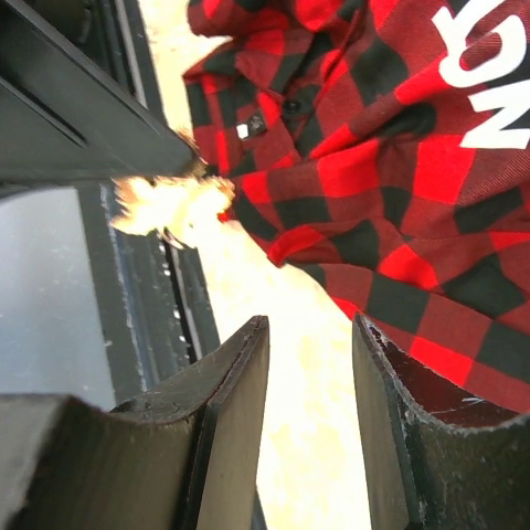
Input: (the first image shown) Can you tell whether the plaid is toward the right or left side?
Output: Right.
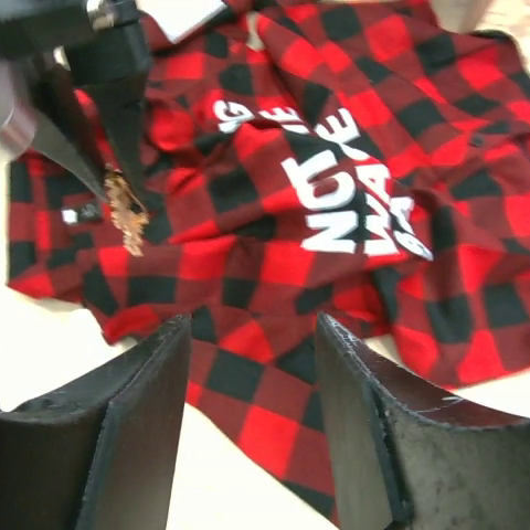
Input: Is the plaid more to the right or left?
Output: Right.
